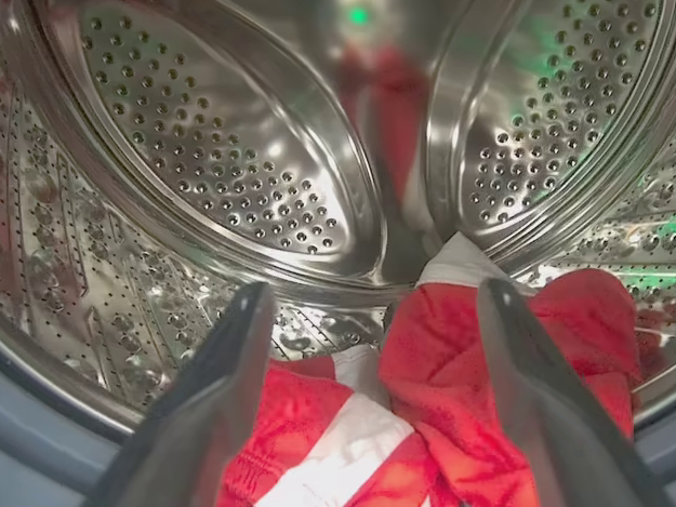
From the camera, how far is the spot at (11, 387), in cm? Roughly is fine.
19 centimeters

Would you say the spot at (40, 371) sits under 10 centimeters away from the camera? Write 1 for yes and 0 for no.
0

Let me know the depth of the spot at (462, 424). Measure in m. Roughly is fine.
0.22 meters

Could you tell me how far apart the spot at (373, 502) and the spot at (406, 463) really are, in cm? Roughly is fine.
2 centimeters

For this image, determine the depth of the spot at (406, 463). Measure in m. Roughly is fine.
0.22 meters

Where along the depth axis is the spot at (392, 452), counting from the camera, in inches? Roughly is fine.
9 inches

